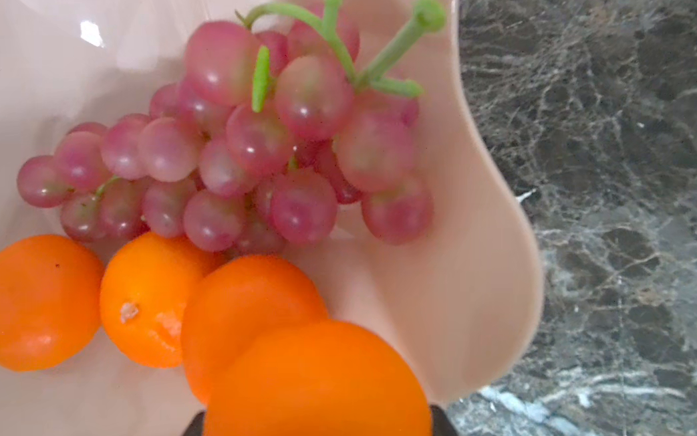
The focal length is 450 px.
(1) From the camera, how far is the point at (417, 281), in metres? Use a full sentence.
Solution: The camera sees the point at (417, 281) at a depth of 0.122 m.
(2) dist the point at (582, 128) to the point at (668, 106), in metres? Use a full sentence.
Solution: From the point at (582, 128) to the point at (668, 106) it is 0.029 m.
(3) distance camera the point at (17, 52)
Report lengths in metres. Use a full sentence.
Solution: The depth of the point at (17, 52) is 0.157 m.
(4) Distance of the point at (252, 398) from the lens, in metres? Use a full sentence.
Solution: In camera coordinates, the point at (252, 398) has a depth of 0.077 m.
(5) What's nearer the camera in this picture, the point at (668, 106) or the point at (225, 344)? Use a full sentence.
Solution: Between the point at (668, 106) and the point at (225, 344), the lens is nearest to the point at (225, 344).
